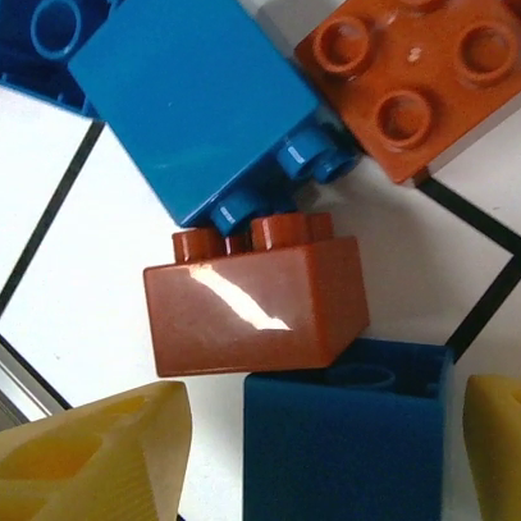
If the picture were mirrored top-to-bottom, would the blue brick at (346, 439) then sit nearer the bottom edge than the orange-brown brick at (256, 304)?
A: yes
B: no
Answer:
B
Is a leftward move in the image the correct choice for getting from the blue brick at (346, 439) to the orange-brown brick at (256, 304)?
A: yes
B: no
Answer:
A
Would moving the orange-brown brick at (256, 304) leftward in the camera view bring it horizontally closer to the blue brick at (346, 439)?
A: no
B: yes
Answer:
A
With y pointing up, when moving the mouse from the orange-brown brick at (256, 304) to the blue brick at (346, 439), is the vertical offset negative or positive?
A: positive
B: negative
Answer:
B
